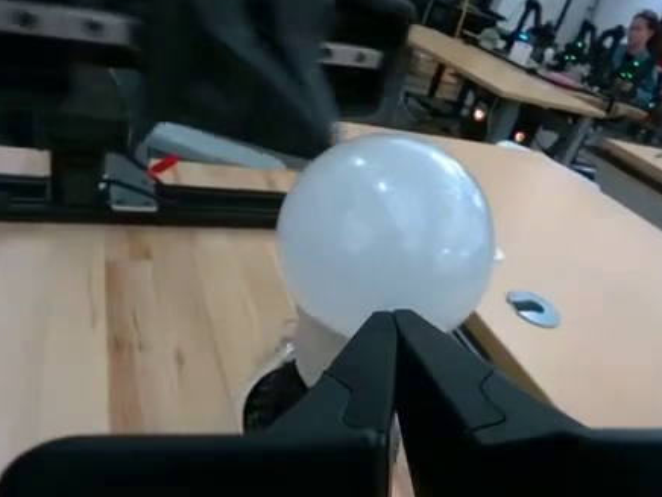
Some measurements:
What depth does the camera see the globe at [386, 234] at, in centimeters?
About 11.5 centimeters.
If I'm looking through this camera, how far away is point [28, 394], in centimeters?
Looks like 37.0 centimeters.
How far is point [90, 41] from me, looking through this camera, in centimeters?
18.2 centimeters, roughly.
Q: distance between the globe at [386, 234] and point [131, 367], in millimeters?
About 360 millimeters.
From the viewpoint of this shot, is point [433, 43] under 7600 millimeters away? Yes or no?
yes
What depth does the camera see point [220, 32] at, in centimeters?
Depth: 17.4 centimeters.
